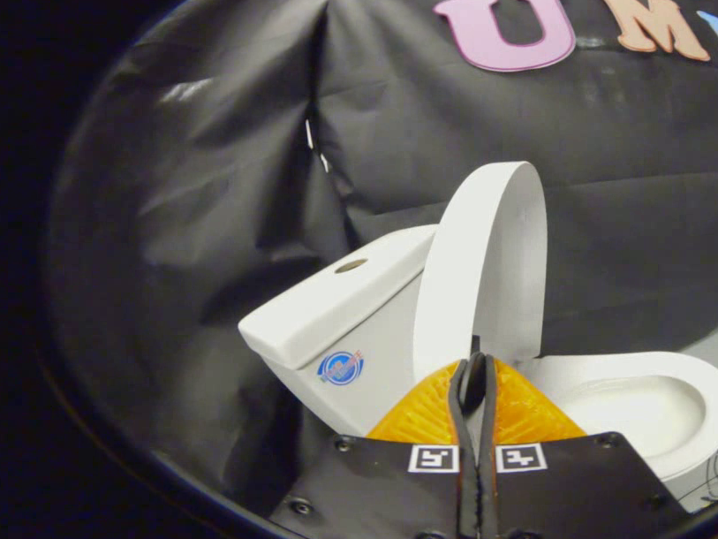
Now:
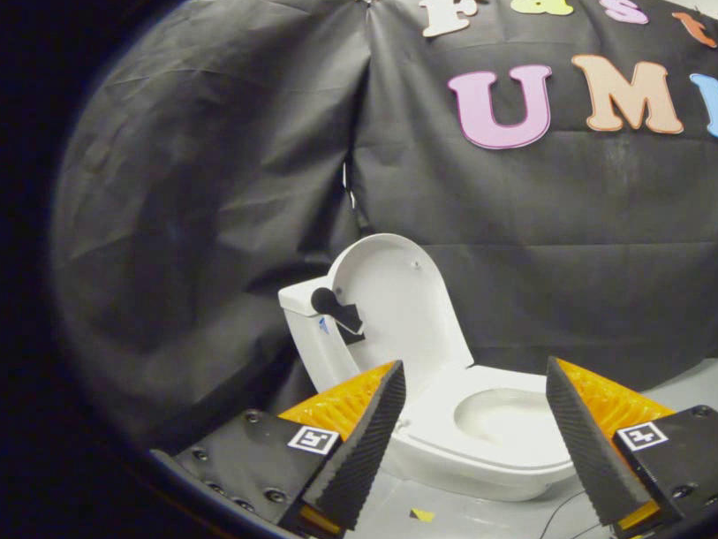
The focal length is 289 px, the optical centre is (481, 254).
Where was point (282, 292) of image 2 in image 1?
[246, 321]
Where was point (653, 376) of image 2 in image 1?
[707, 323]
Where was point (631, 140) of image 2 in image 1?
[666, 63]
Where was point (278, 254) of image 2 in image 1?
[233, 259]
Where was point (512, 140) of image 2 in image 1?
[532, 61]
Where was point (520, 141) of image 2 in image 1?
[543, 61]
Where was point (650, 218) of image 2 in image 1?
[699, 149]
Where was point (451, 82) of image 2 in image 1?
[439, 7]
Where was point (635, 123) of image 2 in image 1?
[666, 46]
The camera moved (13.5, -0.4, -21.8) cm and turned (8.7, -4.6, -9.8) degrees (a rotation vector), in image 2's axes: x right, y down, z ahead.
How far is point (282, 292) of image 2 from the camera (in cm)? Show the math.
Match in image 1: (246, 321)
Lens distortion: too large to triangulate
Depth by eye ~ 43.1 cm
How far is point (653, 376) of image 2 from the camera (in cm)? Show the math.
Match in image 1: (707, 323)
Lens distortion: too large to triangulate
Depth by eye ~ 80.8 cm
